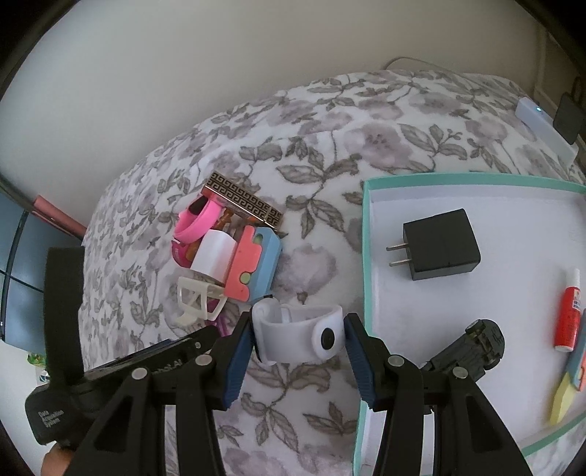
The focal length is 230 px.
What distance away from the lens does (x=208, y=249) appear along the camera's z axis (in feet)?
0.626

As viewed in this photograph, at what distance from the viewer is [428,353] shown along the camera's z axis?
0.131 m

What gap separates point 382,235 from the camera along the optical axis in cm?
17.5

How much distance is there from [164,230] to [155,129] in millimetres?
378

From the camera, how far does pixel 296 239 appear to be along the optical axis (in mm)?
207

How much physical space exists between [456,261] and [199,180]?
33.5cm

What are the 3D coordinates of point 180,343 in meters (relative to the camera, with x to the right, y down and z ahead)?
(-0.069, 0.051, 0.114)

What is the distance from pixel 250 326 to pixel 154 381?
52mm

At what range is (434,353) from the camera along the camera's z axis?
130 mm

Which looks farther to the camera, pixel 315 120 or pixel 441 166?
pixel 315 120

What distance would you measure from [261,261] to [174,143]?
17.14 inches

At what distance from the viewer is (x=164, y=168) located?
15.26 inches

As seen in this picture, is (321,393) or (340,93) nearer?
(321,393)

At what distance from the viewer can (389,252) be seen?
0.168 metres

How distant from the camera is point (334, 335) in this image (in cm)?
9.6

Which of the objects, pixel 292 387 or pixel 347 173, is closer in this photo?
pixel 292 387

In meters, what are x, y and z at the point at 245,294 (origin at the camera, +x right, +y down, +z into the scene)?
(-0.044, 0.031, 0.186)
